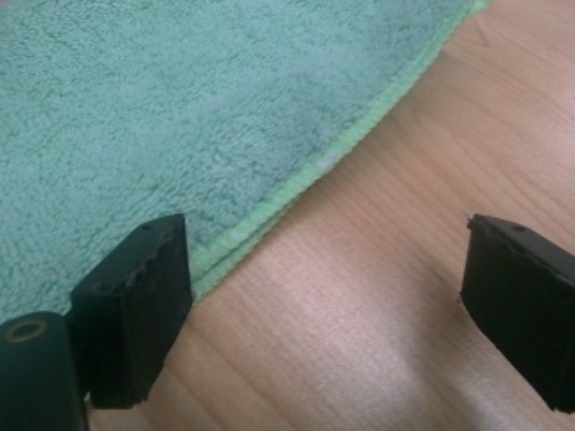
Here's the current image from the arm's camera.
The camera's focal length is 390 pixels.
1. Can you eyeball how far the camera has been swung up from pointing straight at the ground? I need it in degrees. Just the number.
26
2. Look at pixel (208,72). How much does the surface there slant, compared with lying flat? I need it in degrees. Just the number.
5
